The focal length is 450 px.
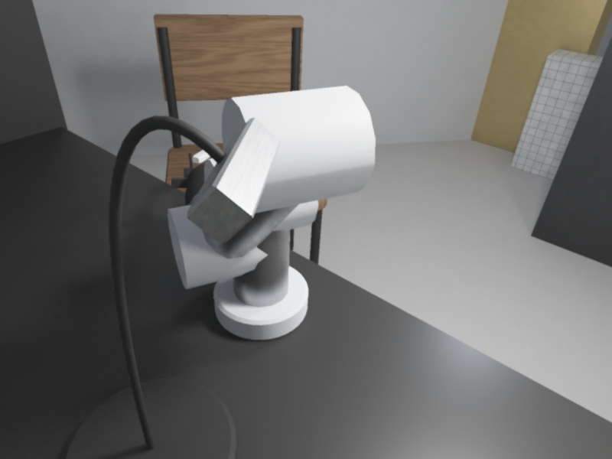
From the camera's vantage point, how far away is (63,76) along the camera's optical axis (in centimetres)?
211.4

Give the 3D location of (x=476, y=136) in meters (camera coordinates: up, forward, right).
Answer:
(0.565, 2.742, 1.039)

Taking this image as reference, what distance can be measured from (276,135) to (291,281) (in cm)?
31.4

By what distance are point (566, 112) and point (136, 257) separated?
223.9cm

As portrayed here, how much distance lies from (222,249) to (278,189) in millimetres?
163

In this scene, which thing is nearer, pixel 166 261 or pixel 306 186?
pixel 306 186

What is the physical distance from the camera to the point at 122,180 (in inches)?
10.43

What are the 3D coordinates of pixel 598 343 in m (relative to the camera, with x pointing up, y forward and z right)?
(-0.367, 1.459, 0.947)

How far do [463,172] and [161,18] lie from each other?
1.73 m

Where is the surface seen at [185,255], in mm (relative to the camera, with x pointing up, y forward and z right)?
(-28, 488, -130)

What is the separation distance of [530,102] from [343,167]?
250.9 cm

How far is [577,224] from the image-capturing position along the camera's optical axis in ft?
5.91

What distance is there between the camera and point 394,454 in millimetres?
462

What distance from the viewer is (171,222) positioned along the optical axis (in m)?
0.52

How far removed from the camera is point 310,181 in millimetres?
363

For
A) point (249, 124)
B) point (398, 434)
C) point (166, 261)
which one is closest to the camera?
point (249, 124)

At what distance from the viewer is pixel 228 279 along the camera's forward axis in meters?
0.62

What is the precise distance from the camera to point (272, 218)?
1.421 feet

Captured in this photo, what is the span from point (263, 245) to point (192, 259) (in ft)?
0.27

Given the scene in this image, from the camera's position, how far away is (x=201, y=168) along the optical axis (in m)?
0.66

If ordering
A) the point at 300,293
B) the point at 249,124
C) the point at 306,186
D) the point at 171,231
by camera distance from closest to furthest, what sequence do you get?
the point at 249,124, the point at 306,186, the point at 171,231, the point at 300,293

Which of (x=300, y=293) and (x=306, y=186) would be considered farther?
(x=300, y=293)
